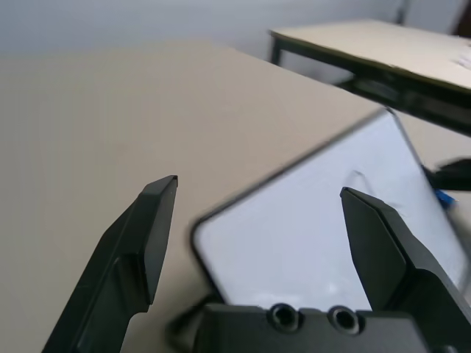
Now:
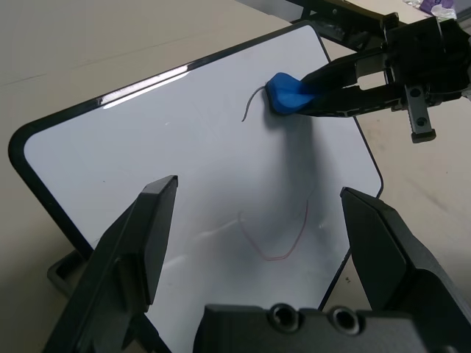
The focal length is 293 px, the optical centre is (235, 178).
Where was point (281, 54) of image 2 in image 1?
[370, 143]
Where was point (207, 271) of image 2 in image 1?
hidden
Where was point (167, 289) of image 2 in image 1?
out of view
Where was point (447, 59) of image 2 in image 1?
out of view
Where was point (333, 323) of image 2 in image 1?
on the gripper
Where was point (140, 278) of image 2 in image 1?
on the gripper
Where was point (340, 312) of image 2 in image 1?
on the gripper
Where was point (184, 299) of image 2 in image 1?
out of view
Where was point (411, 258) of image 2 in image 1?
on the gripper
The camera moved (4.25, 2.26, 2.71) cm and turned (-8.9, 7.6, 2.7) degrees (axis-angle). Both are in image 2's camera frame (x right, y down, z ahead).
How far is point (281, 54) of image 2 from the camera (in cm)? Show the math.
In image 1: (370, 143)
Lens distortion: small
Corrected for the turn = (370, 143) rotated by (8.9, -7.6, -2.7) degrees = (326, 93)
Shift in x = 326 - 281 = 45 px
Pixels from centre = 326 - 235 = 91 px
Depth = (focal length · move right - pixels from centre · move ahead) / shift = (293 · 4.25 - 91 · 2.71) / 45 = (1245.25 - 246.61) / 45 = 998.64 / 45 = 22.2 cm
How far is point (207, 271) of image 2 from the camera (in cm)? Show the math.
In image 1: hidden, so can't triangulate
Estimated depth ≈ 16.0 cm
